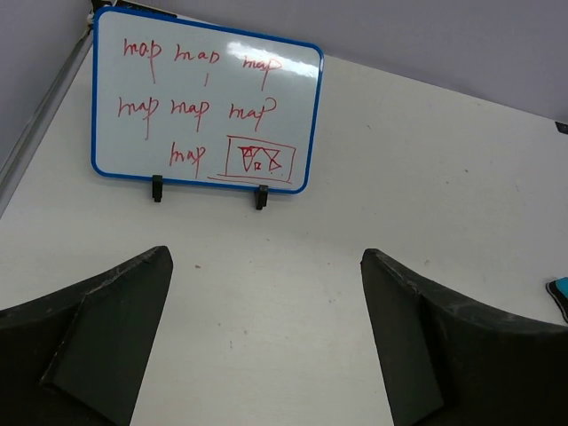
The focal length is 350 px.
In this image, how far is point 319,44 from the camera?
711 mm

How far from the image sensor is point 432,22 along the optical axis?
2.115 feet

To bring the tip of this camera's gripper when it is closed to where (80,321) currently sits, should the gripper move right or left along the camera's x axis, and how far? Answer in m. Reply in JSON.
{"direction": "left", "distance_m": 0.042}

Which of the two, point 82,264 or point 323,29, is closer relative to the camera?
point 82,264

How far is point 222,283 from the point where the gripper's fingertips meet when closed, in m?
0.33

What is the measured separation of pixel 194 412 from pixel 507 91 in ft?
2.83

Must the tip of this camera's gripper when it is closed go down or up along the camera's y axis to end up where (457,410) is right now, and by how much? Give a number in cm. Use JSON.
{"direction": "down", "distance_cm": 2.5}

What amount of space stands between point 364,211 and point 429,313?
19.38 inches

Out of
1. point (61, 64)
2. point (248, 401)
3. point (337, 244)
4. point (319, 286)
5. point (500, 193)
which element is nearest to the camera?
point (248, 401)

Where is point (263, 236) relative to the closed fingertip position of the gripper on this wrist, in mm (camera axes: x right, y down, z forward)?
(-15, 12, 353)

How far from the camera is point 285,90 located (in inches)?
19.05

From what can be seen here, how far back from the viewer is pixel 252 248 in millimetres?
491

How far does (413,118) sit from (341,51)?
204 mm

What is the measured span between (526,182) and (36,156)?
855 millimetres

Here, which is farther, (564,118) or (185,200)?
(564,118)

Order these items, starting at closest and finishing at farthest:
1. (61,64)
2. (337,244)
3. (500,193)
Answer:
(337,244), (61,64), (500,193)

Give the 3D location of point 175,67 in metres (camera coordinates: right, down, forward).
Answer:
(-0.133, -0.194, 0.451)

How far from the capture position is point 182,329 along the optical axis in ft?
1.39

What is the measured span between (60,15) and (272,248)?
51.8cm

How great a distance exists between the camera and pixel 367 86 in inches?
27.54

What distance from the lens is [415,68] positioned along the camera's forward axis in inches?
28.98

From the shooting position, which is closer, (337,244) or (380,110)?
(337,244)

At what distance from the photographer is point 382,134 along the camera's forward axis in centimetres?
65.0

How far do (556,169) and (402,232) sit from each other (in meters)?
0.44

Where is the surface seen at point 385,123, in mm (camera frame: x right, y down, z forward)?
(207, -177, 664)

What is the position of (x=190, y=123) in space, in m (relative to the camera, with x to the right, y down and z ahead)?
(-0.118, -0.125, 0.470)

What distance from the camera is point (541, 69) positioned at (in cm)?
70.5
